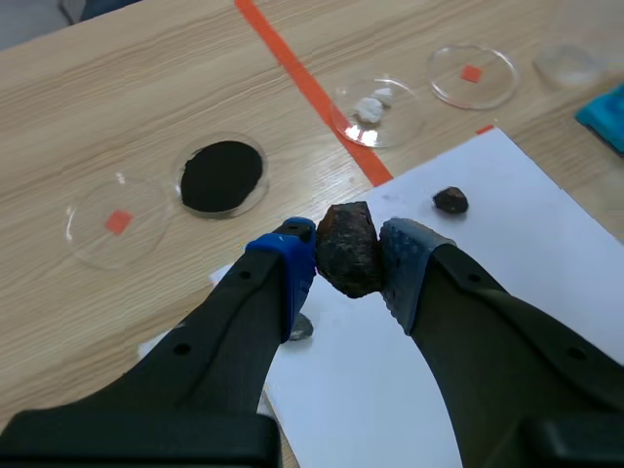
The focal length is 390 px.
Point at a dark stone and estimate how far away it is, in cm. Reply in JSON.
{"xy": [349, 262], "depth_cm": 13.8}
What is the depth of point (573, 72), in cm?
38.4
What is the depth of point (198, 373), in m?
0.072
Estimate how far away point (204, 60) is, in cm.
42.5
